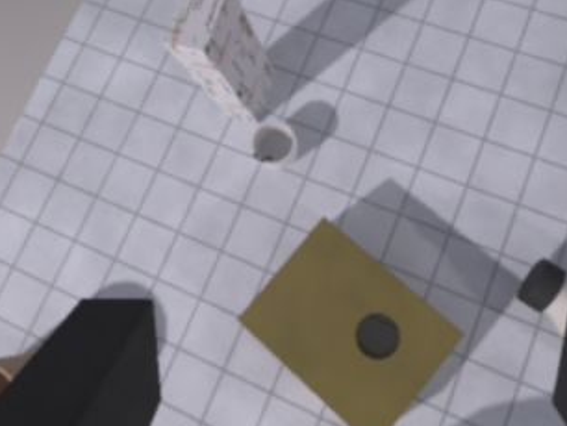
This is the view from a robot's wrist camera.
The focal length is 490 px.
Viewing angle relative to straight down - 14 deg
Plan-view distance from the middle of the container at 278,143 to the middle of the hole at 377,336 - 0.145 metres
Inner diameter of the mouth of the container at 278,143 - 0.029 metres
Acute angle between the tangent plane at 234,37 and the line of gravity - 0 deg
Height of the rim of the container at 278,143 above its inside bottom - 0.019 metres
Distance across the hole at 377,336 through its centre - 0.027 metres
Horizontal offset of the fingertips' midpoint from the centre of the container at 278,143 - 0.129 metres
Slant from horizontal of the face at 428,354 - 0 deg
